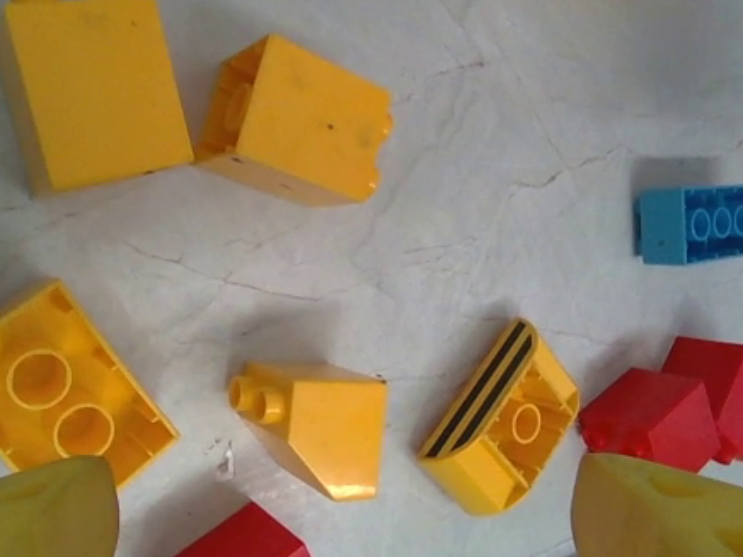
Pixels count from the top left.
Does nudging the hollow yellow brick at pixel (x=84, y=65) on its right side, as the camera sees it, move it closer or farther, relative to the red lego at pixel (x=740, y=382)?
=> farther
Which way should a wrist camera swing, right or left, to re-center its view from the red lego at pixel (x=740, y=382) to the hollow yellow brick at pixel (x=84, y=65)?
=> left
